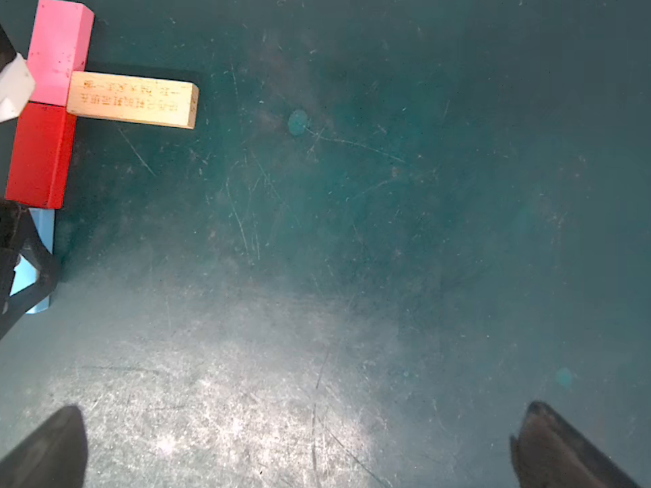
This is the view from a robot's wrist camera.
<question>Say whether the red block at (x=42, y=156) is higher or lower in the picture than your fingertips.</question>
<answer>Higher.</answer>
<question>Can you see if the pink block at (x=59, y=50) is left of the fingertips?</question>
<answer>Yes.</answer>
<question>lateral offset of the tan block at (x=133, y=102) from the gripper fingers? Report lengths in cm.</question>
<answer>9.7 cm left.</answer>
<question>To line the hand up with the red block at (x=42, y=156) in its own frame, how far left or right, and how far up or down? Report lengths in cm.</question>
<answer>15.3 cm left, then 2.5 cm down.</answer>
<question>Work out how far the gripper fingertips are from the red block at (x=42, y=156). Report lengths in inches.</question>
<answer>Roughly 9.7 in.</answer>
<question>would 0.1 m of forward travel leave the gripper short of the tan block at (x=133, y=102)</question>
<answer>Yes.</answer>
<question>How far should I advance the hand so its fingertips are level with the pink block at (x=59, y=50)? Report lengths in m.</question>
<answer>Roughly 0.222 m.</answer>
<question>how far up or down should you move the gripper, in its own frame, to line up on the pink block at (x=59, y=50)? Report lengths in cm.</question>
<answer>2.9 cm up.</answer>
